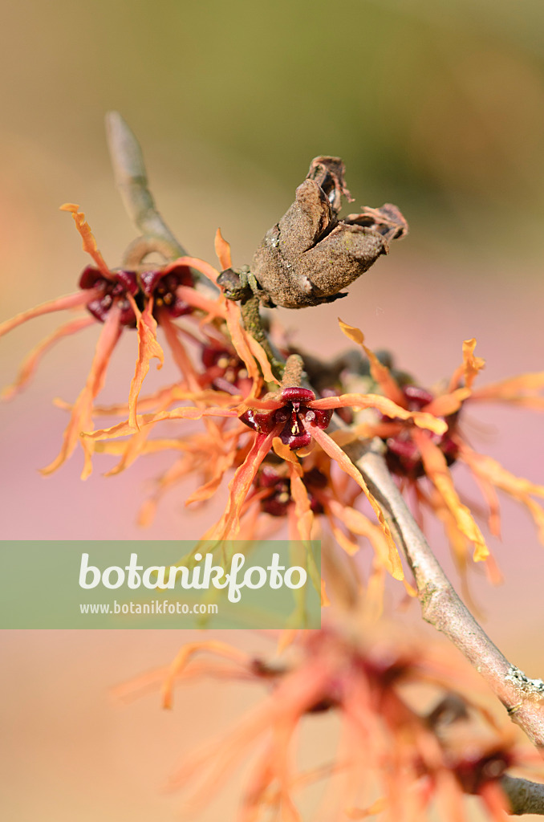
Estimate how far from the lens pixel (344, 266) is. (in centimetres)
Somewhere near 6.3 cm.

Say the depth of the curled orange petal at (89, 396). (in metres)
Estimated at 0.078 m.

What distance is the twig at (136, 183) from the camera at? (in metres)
Estimated at 0.084 m.

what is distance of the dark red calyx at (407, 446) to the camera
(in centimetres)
8.0 cm from the camera.

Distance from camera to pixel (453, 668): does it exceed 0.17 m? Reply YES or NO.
NO.

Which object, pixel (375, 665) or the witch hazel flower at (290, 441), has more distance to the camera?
The more distant is pixel (375, 665).

